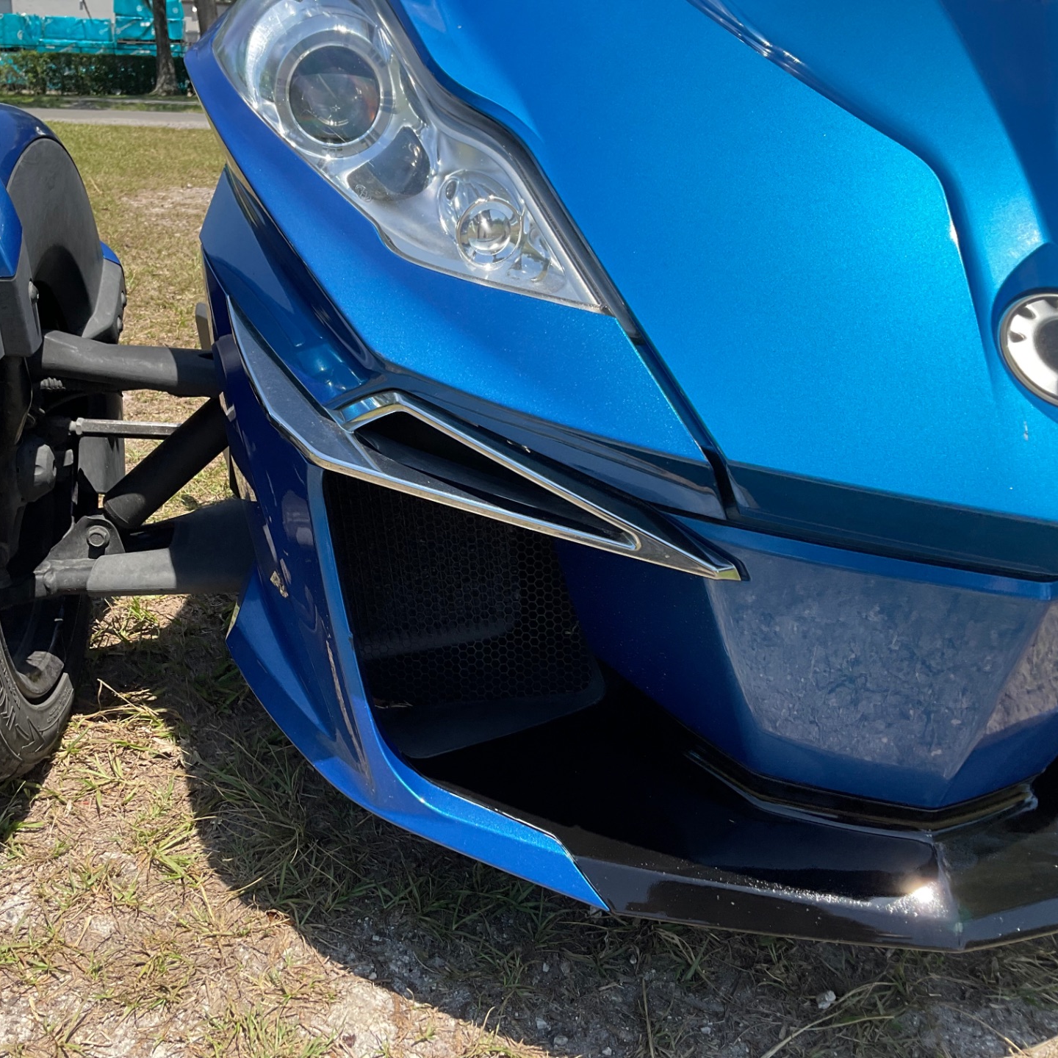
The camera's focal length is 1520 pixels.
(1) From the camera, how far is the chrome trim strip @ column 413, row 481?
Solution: ~103.4 centimeters
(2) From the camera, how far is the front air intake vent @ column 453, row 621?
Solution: ~126.8 centimeters
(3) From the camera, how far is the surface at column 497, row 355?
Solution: ~101.5 centimeters
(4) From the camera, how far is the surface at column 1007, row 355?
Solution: ~98.8 centimeters
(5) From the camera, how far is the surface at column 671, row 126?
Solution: ~102.8 centimeters
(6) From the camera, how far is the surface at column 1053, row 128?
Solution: ~102.6 centimeters
